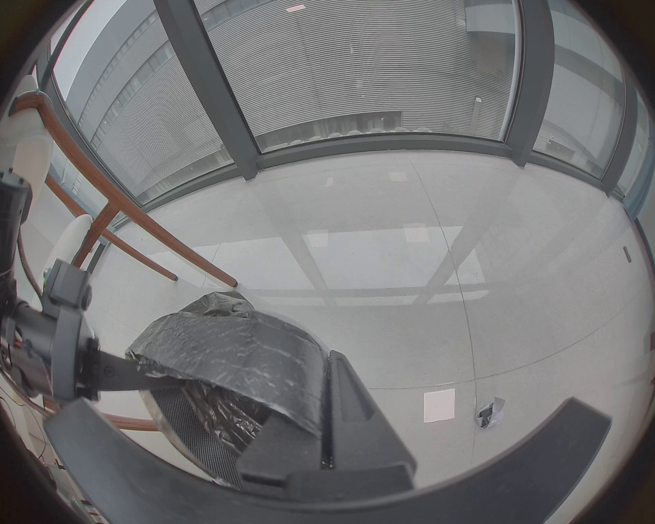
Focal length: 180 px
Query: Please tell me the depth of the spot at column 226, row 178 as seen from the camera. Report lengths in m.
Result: 0.836
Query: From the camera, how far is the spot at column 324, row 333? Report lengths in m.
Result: 0.363
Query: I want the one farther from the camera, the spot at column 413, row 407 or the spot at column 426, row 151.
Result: spot at column 426, row 151
